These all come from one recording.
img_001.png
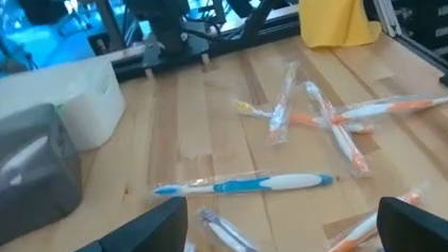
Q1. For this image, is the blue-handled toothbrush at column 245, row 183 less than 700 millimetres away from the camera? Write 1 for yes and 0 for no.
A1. 1

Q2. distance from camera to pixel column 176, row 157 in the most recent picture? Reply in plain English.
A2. It's 426 millimetres away.

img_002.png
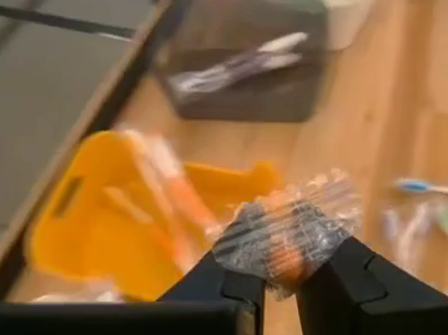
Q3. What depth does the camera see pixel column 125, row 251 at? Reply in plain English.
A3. Looks like 416 millimetres.

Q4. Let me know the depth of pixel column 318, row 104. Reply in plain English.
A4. Pixel column 318, row 104 sits about 487 millimetres away.

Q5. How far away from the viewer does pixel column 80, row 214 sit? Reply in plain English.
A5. Maybe 409 millimetres.

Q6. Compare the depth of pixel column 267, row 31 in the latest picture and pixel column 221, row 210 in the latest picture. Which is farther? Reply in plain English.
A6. Pixel column 267, row 31 in the latest picture is more distant.

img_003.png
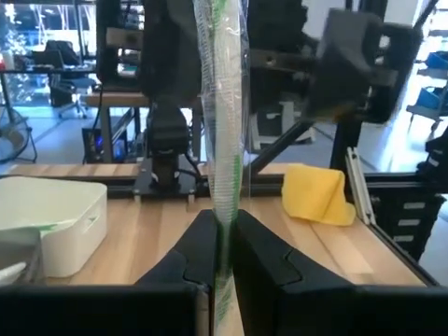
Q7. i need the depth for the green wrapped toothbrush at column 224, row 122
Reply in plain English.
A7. Depth: 91 millimetres.

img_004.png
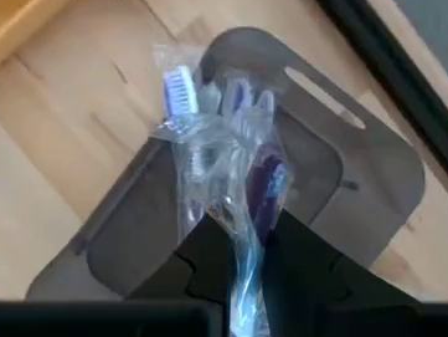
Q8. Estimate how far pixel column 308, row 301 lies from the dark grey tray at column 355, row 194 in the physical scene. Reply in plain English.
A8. It's about 247 millimetres.

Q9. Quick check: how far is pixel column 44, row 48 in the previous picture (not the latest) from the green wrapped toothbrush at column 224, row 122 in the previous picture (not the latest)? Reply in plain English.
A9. Best guess: 4386 millimetres.

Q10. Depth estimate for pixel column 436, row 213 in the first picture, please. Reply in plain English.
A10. About 263 millimetres from the camera.

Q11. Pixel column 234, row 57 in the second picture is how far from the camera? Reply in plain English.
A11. I'd say 504 millimetres.

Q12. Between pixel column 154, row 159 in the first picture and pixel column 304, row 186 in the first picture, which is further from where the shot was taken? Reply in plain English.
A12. Pixel column 154, row 159 in the first picture, by depth.

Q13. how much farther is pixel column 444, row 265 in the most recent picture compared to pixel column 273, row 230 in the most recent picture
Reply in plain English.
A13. Close to 221 millimetres.

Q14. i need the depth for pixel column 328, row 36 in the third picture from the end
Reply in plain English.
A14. That's 510 millimetres.

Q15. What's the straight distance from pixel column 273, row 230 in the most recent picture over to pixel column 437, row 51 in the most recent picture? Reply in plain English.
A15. 1277 millimetres or so.

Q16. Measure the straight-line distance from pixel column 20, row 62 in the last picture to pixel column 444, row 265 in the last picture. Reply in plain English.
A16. Around 340 millimetres, point to point.

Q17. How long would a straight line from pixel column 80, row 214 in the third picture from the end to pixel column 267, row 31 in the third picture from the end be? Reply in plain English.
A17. The distance is about 319 millimetres.

